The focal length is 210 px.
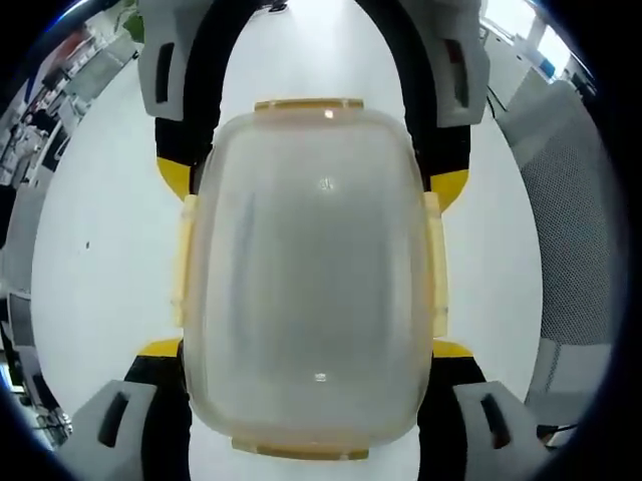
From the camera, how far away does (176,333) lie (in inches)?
5.81

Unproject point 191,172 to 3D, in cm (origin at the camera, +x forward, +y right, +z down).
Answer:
(8.5, -5.9, -3.3)

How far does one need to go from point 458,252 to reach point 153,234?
0.29 metres

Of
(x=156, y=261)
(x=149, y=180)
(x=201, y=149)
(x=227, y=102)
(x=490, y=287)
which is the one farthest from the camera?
(x=227, y=102)

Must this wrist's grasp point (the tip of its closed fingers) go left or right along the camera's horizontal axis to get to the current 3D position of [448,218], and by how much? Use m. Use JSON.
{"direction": "right", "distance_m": 0.120}

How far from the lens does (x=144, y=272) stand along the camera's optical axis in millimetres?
163

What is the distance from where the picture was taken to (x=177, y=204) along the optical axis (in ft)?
0.58

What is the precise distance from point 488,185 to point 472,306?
12.8cm

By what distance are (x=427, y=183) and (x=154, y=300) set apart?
0.23 m

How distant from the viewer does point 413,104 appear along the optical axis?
6.1 centimetres

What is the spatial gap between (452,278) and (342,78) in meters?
0.26

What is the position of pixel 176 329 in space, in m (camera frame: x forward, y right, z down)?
(0.148, -0.125, 0.078)

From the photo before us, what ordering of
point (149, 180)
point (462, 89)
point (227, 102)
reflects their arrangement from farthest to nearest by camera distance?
point (227, 102) > point (149, 180) > point (462, 89)

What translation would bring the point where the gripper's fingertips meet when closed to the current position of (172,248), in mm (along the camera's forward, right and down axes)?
(43, -132, -45)

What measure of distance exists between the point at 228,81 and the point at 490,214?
0.38m

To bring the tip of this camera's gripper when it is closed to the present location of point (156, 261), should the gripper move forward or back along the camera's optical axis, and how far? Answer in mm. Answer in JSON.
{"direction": "forward", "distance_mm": 41}

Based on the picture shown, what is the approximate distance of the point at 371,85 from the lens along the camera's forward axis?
0.21 meters

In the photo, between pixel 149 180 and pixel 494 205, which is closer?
pixel 494 205

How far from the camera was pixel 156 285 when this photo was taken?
0.16 m

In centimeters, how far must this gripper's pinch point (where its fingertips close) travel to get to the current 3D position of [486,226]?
18.1

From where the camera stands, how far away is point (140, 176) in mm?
195

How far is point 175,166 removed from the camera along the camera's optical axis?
0.08 metres

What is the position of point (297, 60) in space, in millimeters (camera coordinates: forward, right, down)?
(232, -27, -274)

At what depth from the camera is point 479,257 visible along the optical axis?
0.489ft

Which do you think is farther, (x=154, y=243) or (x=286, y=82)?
(x=286, y=82)

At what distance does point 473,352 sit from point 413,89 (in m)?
0.20
